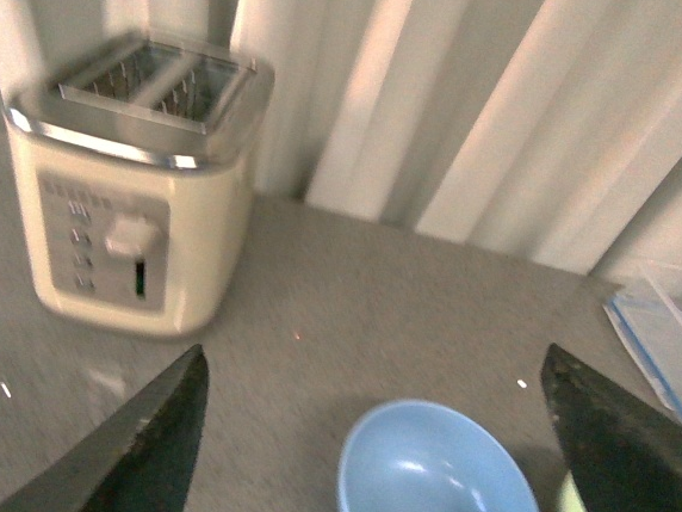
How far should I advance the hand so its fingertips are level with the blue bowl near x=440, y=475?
14.4cm.
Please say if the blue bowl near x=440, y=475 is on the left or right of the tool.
Right.
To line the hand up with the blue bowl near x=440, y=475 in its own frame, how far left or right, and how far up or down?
7.5cm right, 24.0cm down.
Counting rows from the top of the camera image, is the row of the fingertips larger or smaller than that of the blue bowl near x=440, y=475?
Smaller.
